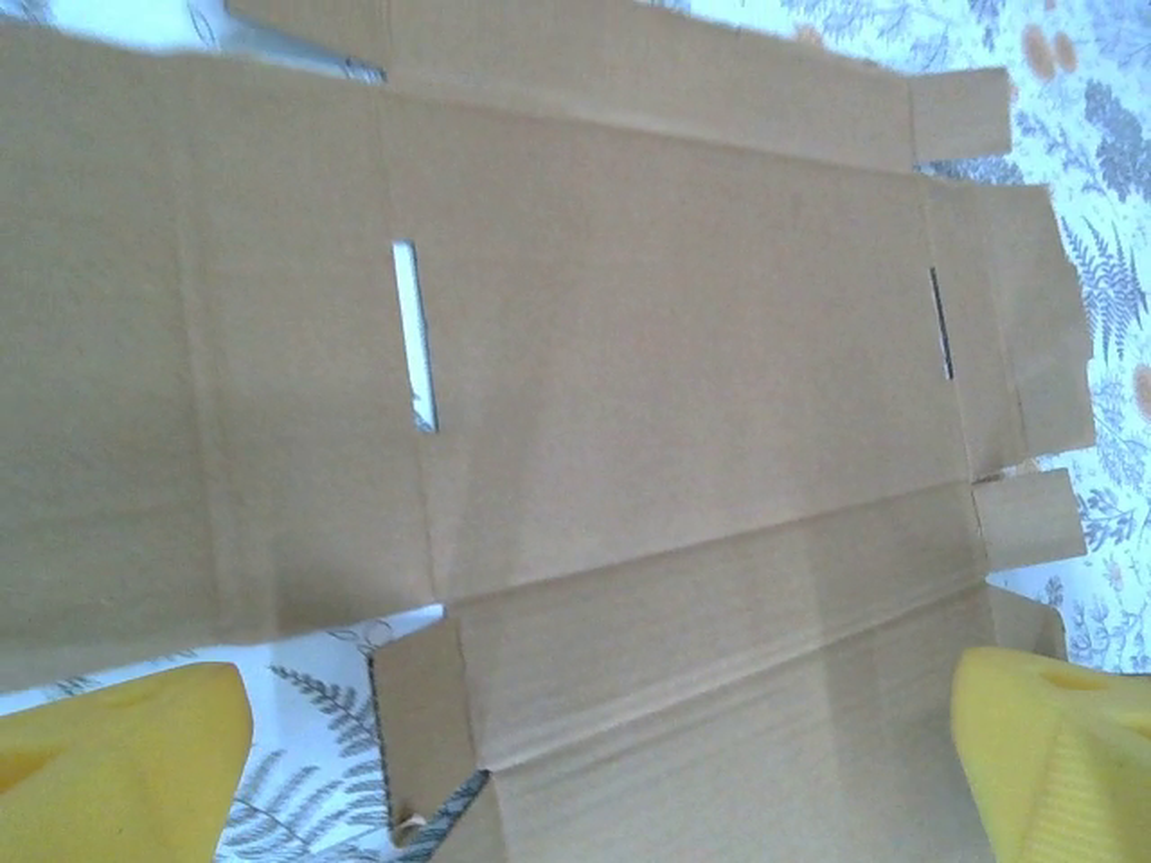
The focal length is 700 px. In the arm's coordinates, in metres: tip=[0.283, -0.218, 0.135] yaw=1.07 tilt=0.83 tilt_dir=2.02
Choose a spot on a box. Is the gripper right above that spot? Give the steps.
Box: at (684, 360)
Spot straight below the gripper: (364, 629)
Offset right in the picture ≈ 0.114 m
Offset up in the picture ≈ 0.092 m
Picture right, in the arm's axes = (cos(yaw), sin(yaw)) = (cos(1.07), sin(1.07)) = (0.480, 0.877)
Picture up, in the arm's axes = (-sin(yaw), cos(yaw)) = (-0.877, 0.480)
Move = offset right × picture right + offset up × picture up = 0.114 × (0.480, 0.877) + 0.092 × (-0.877, 0.480) = (-0.026, 0.144) m
New position = tip + move = (0.283, -0.218) + (-0.026, 0.144) = (0.257, -0.074) m
Distance to move = √((-0.026)² + 0.144²) = 0.146 m
Lined up (within 0.02 m)? 0.146 ≥ 0.02, so no
